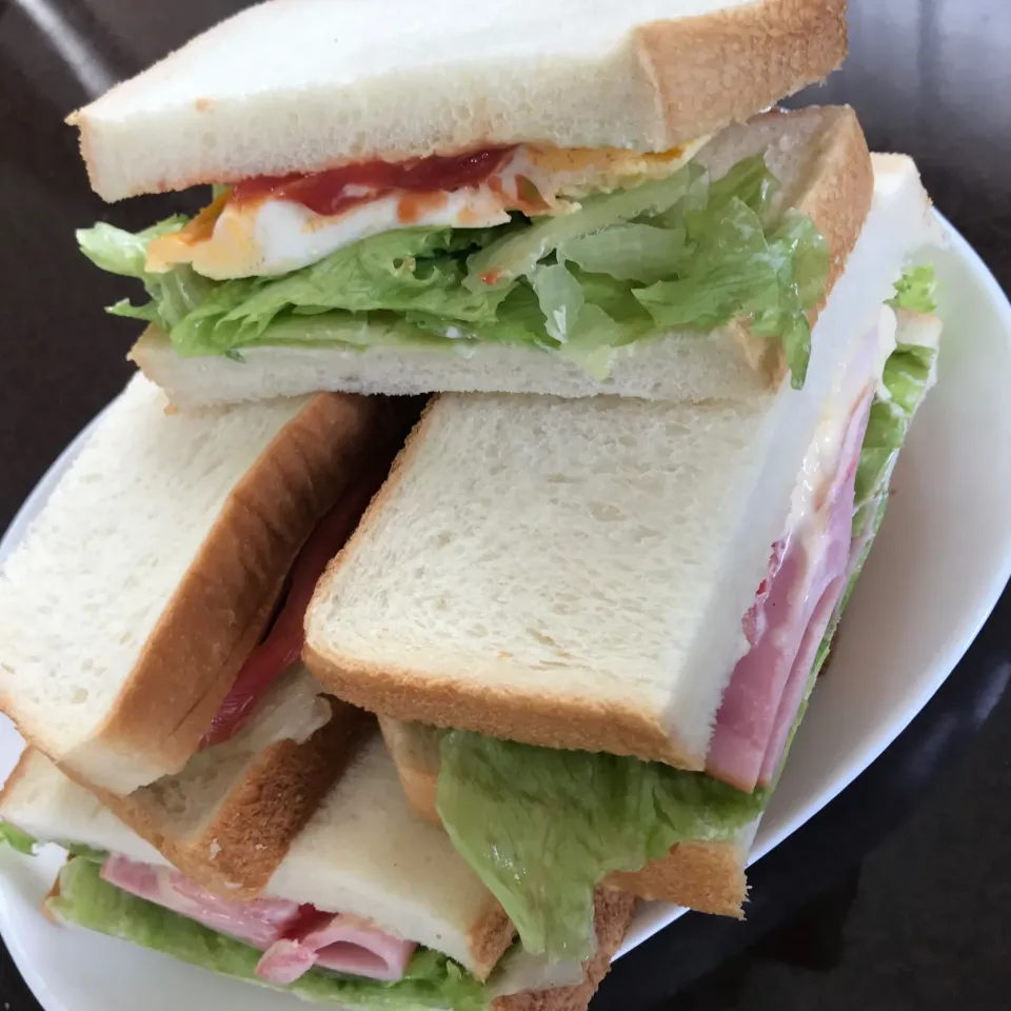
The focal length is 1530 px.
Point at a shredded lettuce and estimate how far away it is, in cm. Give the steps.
Position in the image: (514, 278)
Edge pixels: (114, 310), (825, 257)
Size in the image = √((825 - 114)² + (310 - 257)²) = 713 px
Real size ≈ 10.8 cm
Depth = focal length · real size / size in the image = 1530 · 10.8 / 713 = 23.2 cm
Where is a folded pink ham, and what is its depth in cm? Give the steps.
Position in the image: (788, 628)
Edge pixels: (734, 786), (870, 391)
Size in the image = √((870 - 734)² + (786 - 391)²) = 418 px
Real size ≈ 6.3 cm
Depth = focal length · real size / size in the image = 1530 · 6.3 / 418 = 23.1 cm
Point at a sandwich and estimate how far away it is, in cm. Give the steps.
Position in the image: (626, 598)
Edge pixels: (442, 819), (929, 206)
Size in the image = √((929 - 442)² + (819 - 206)²) = 783 px
Real size ≈ 11.7 cm
Depth = focal length · real size / size in the image = 1530 · 11.7 / 783 = 22.9 cm
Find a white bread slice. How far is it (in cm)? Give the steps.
Position in the image: (641, 370)
Edge pixels: (173, 401), (868, 206)
Size in the image = √((868 - 173)² + (401 - 206)²) = 722 px
Real size ≈ 11.6 cm
Depth = focal length · real size / size in the image = 1530 · 11.6 / 722 = 24.6 cm
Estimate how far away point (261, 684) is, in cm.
25.3
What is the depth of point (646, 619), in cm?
21.9
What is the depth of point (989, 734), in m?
0.236
